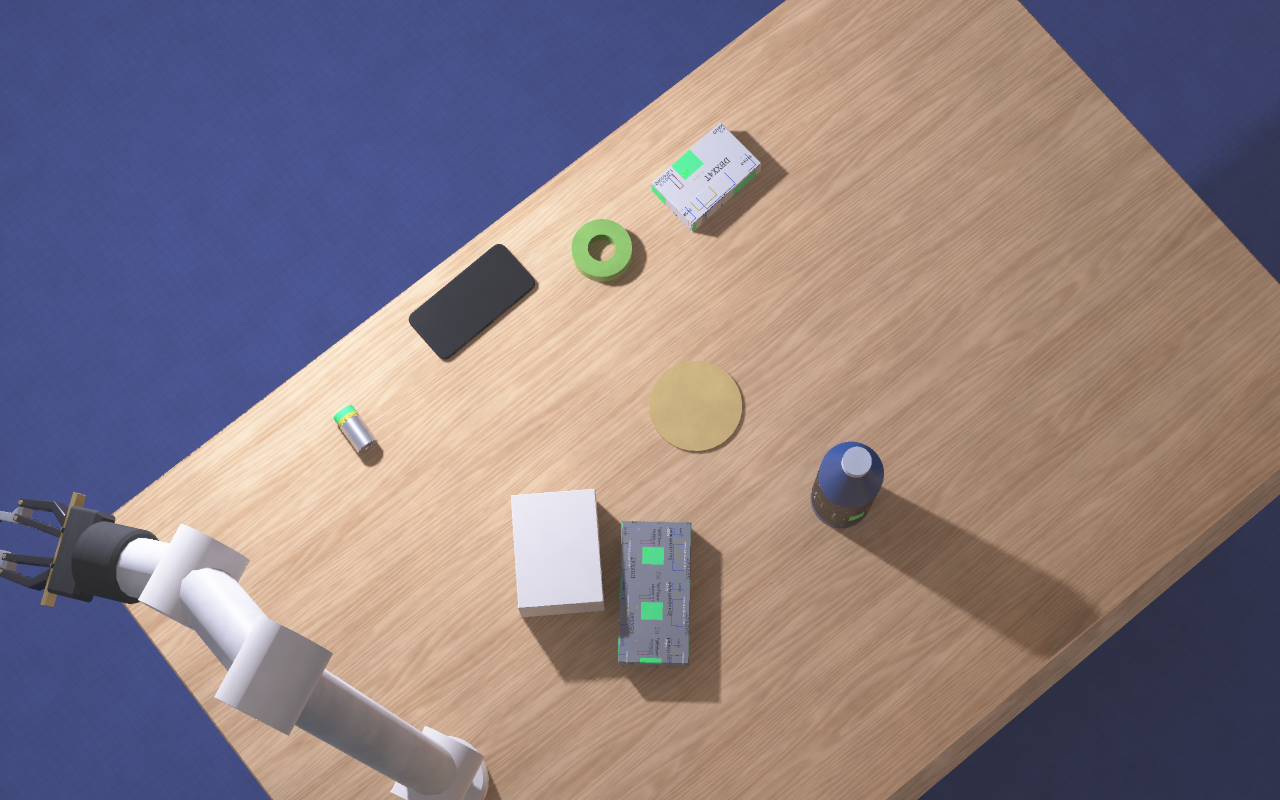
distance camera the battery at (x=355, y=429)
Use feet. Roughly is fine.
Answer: ~8ft.
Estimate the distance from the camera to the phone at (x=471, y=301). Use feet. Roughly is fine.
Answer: ~8ft.
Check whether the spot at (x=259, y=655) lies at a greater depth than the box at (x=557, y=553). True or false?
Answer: False.
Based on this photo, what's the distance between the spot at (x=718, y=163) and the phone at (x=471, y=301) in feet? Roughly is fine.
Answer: ~1ft.
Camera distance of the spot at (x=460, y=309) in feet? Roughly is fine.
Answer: ~8ft.
